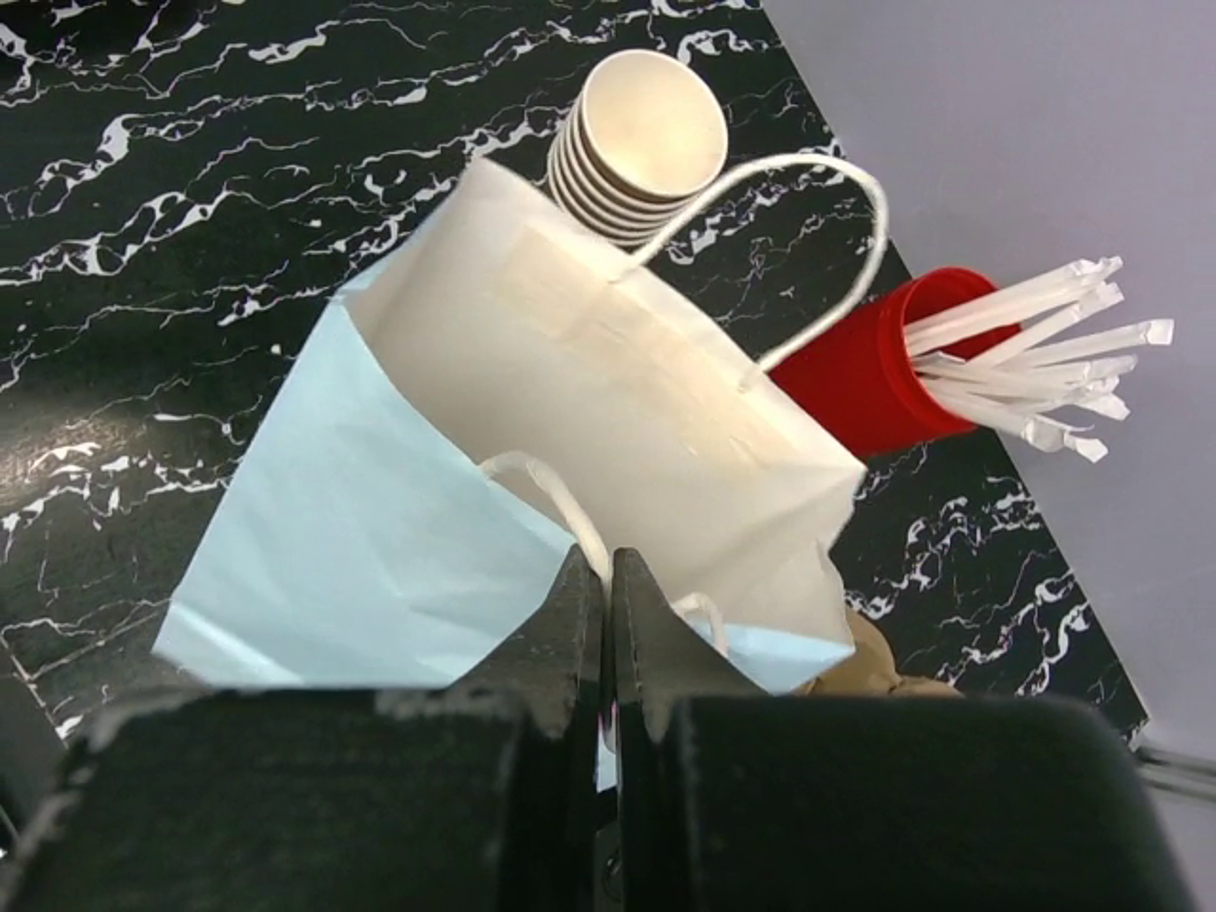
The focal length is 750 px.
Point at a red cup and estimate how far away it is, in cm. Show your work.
Location: (855, 380)
Endpoints: (868, 304), (936, 438)
Size in the image = √((936 − 868)² + (438 − 304)²) = 150 px
Physical size ≈ 9.8 cm
Distance from the camera = focal length × physical size ÷ size in the image = 750 × 9.8 ÷ 150 = 49.0 cm
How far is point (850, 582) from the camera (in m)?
0.590
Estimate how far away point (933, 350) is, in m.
0.526
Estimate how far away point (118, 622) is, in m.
0.414
